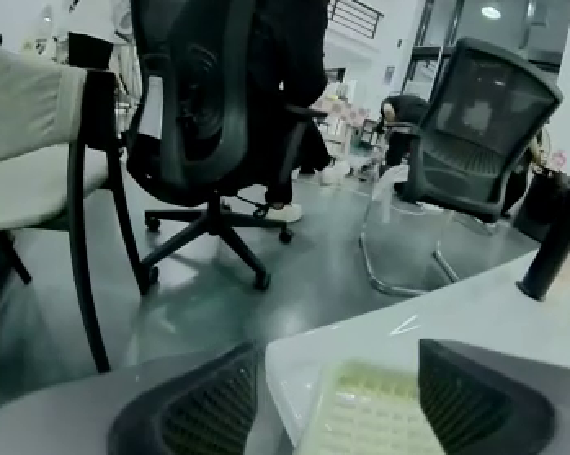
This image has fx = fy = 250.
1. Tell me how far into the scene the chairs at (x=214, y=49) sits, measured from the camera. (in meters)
0.506
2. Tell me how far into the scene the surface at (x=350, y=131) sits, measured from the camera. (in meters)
2.033
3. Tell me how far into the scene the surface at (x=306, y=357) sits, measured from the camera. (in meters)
0.155
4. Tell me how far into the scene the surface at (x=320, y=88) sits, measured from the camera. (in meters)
0.685
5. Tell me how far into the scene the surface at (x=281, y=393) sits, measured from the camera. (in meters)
0.135
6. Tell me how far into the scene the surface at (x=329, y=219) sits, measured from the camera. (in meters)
1.531
